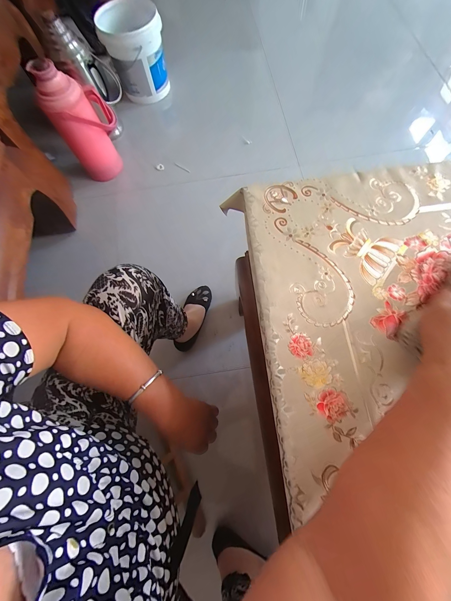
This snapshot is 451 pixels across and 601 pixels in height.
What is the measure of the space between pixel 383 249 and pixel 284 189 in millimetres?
165

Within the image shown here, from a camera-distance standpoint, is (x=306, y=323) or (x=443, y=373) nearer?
(x=443, y=373)

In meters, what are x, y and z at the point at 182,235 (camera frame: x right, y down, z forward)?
(-0.190, -0.291, 1.065)

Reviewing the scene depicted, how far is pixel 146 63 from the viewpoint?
1039mm

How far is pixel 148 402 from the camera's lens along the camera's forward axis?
0.335 m

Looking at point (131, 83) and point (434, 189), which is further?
point (131, 83)

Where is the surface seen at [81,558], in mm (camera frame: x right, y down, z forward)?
(-124, 222, 205)

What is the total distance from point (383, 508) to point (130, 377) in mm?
293

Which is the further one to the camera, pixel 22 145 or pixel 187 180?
pixel 187 180

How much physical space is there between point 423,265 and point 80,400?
534mm

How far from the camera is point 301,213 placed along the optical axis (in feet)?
1.147

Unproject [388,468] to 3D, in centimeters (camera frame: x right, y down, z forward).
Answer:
(12.9, 13.2, 18.8)

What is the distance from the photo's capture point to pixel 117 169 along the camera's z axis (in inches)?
41.59

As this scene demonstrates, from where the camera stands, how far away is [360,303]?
0.305m

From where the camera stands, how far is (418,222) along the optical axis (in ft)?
1.104

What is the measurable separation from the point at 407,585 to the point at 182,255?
1.100 metres

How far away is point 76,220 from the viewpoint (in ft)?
3.026

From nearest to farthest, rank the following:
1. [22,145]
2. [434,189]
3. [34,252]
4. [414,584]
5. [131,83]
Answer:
[414,584] < [434,189] < [22,145] < [34,252] < [131,83]

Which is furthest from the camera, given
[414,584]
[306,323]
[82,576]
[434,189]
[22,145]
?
[22,145]

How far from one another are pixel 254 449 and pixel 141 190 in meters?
1.327

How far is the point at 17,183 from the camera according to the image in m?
0.669

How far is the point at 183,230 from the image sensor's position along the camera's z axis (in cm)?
105.3

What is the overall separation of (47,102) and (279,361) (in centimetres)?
106.1
